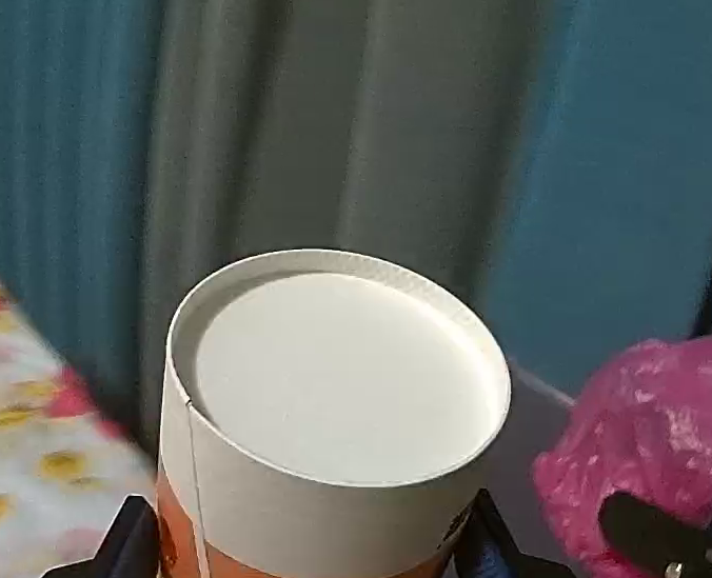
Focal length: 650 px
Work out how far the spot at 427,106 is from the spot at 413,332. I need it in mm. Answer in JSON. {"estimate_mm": 313}
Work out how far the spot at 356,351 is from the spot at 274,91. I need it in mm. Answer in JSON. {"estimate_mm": 381}
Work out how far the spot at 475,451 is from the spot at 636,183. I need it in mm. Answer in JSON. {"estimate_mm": 299}
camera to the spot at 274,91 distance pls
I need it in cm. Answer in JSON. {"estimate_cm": 44.5}
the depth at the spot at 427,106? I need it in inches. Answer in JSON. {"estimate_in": 15.4}
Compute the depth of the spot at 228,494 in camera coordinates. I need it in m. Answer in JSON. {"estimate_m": 0.086}
